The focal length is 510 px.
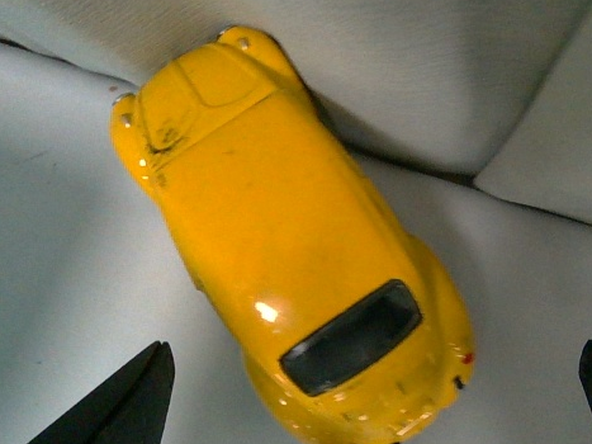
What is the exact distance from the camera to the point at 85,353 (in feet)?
0.464

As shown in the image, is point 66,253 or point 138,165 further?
point 66,253

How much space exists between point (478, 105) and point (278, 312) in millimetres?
51

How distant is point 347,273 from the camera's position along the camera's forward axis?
3.42 inches

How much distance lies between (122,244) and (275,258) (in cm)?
7.5

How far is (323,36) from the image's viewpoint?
0.086 meters

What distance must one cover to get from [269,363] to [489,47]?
0.203 feet

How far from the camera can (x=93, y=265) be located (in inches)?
5.82

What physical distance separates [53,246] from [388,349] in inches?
4.28

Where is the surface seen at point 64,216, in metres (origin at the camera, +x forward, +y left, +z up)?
(0.152, 0.068, 0.002)

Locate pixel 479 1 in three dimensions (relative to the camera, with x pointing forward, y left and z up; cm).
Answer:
(6.6, -2.4, 2.9)

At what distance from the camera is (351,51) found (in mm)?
87

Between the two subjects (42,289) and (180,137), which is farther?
(42,289)

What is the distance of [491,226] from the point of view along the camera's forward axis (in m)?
0.133

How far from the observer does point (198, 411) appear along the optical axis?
13.2cm

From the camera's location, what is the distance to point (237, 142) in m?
0.098

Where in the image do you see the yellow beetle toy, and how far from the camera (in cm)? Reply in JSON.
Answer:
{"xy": [299, 270], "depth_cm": 8.8}

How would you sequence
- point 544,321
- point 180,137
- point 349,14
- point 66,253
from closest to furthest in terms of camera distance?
point 349,14
point 180,137
point 544,321
point 66,253
